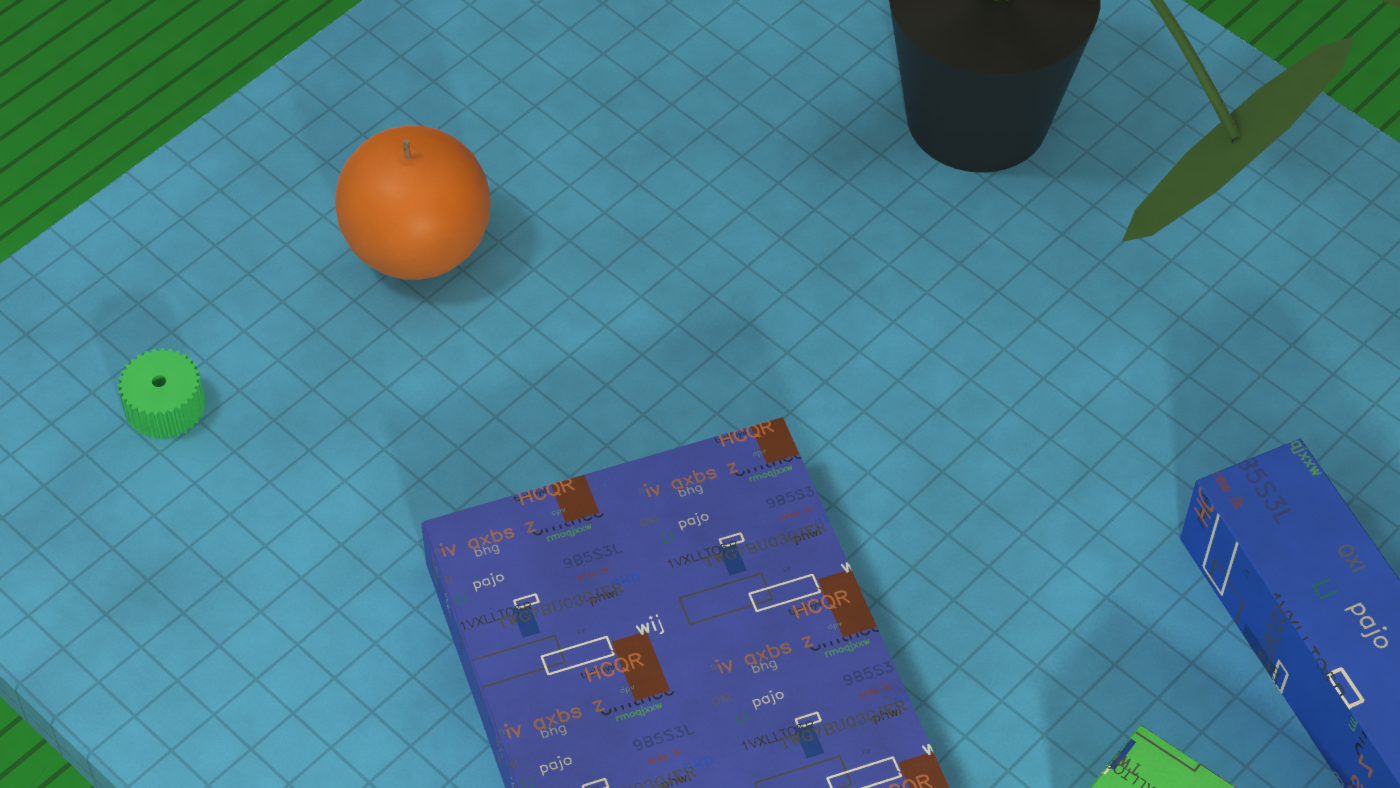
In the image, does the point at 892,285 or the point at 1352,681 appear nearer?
the point at 1352,681

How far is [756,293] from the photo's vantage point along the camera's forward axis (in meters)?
1.250

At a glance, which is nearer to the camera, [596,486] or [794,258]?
[596,486]

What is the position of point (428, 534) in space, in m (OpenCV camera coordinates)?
(-0.106, 0.055, 1.142)

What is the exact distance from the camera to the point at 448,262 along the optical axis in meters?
1.226

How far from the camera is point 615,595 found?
3.697ft

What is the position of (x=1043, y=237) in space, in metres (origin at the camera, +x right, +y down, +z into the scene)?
(0.149, -0.068, 1.269)

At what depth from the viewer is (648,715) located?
109.7cm

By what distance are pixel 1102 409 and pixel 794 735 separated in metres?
0.218

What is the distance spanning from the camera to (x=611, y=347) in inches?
48.53

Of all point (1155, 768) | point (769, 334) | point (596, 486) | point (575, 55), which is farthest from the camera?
point (575, 55)

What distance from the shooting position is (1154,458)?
47.38 inches

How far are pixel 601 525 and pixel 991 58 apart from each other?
0.854 feet

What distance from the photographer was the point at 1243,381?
1226mm

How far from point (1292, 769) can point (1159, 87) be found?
34.4cm

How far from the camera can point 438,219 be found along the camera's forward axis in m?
1.209

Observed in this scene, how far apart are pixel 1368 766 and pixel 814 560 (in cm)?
22.2

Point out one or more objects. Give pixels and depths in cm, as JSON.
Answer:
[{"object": "gear", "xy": [161, 393], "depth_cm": 119.5}]
